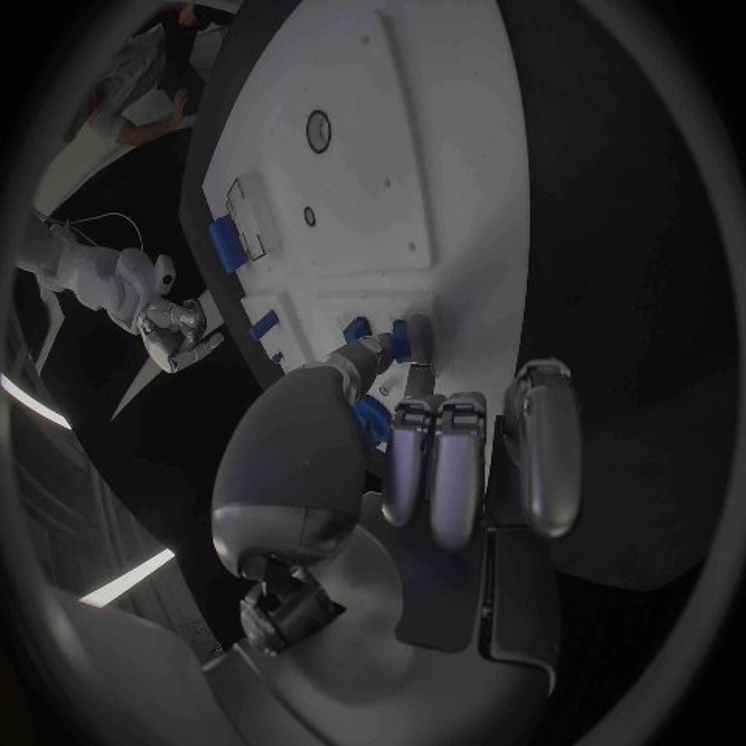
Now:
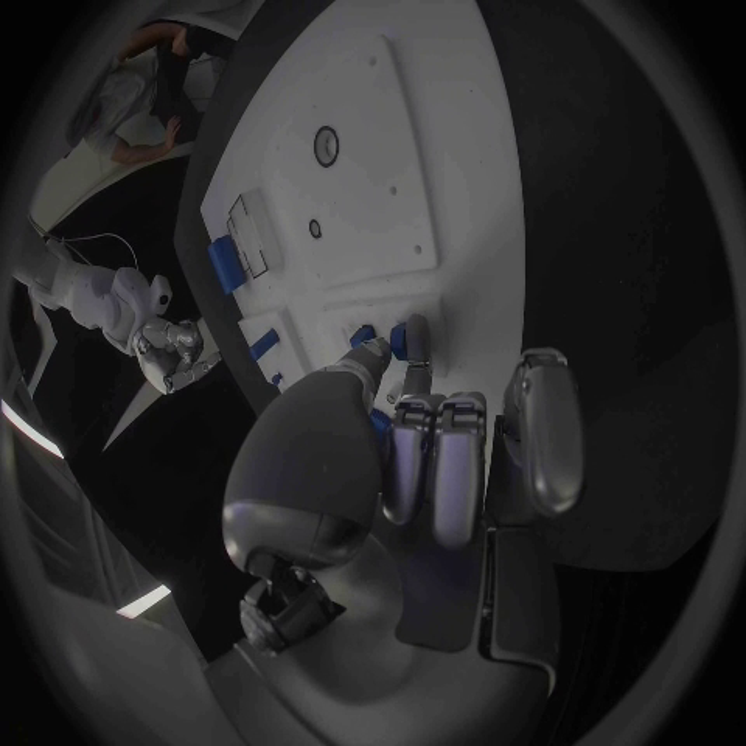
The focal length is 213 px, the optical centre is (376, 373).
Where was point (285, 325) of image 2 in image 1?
[284, 308]
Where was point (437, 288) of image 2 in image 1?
[432, 287]
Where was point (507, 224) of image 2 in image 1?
[510, 227]
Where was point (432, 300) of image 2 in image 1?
[427, 299]
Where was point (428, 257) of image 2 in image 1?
[422, 255]
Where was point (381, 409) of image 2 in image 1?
[377, 399]
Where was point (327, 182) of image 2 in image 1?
[320, 170]
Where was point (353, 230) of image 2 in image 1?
[346, 221]
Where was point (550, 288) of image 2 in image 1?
[554, 300]
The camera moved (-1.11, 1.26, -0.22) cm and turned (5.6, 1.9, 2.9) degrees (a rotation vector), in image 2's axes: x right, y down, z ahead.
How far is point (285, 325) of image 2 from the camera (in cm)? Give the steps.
In image 1: (284, 308)
Lens distortion: too large to triangulate
Depth ≈ 23.4 cm
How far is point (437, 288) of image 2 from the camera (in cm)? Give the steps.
In image 1: (432, 287)
Lens distortion: too large to triangulate
Depth ≈ 12.9 cm
